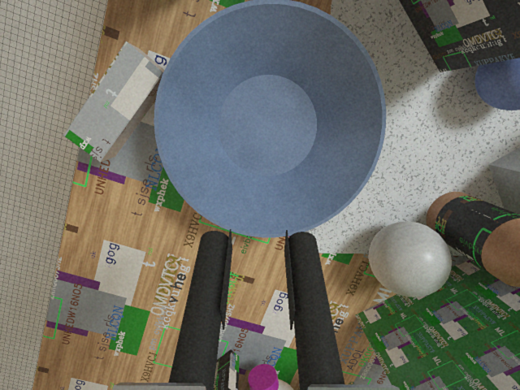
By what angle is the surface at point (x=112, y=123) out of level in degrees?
0

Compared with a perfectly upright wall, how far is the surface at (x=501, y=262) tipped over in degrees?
26

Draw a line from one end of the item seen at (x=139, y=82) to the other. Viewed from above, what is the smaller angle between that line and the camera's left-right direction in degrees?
50

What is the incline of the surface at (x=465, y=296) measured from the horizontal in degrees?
90

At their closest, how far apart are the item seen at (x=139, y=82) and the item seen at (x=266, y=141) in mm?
14

